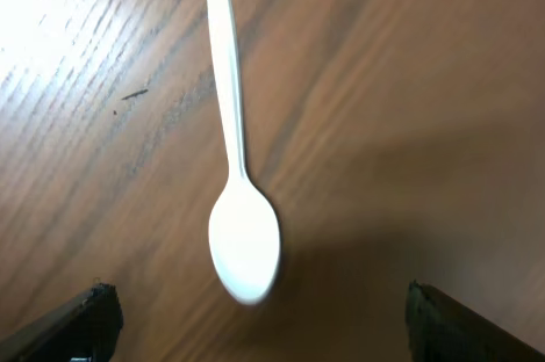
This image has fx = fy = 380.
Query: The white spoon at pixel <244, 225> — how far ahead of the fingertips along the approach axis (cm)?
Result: 9.9 cm
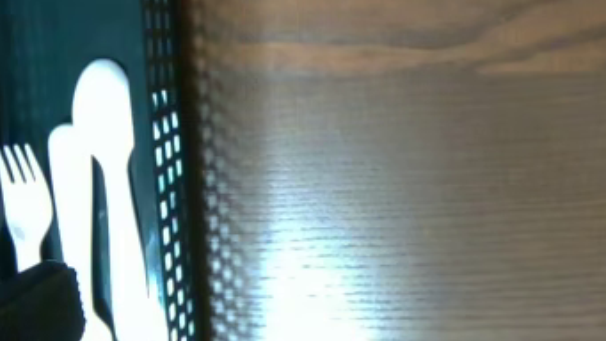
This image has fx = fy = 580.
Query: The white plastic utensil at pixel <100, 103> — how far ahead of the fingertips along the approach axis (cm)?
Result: 19.9 cm
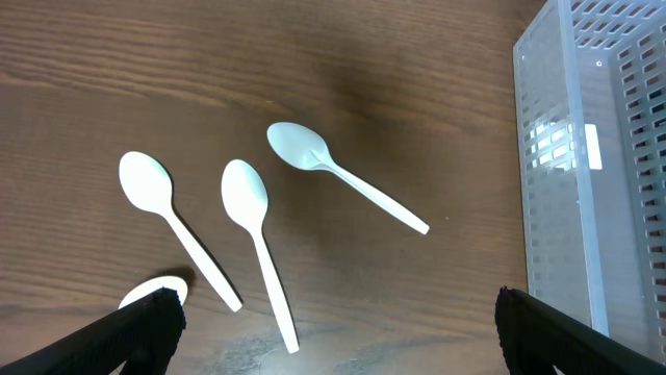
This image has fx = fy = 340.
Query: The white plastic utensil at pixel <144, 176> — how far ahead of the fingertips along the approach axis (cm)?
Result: 19.5 cm
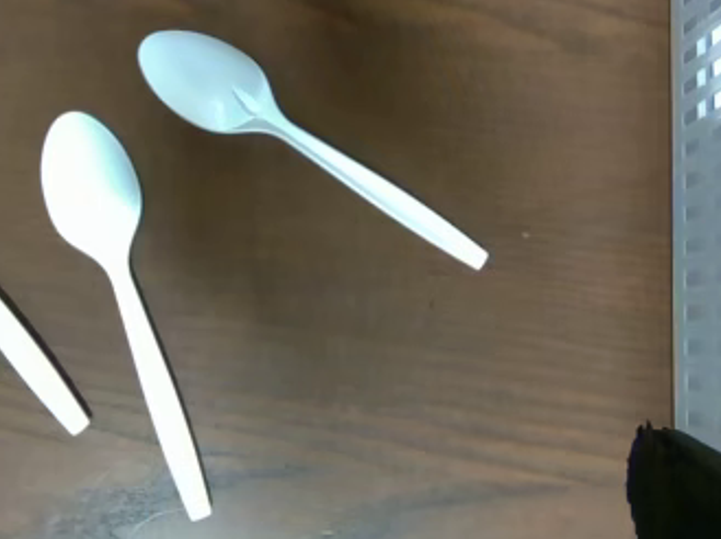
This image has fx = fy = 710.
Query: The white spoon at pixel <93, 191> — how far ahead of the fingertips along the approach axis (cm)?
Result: 19.0 cm
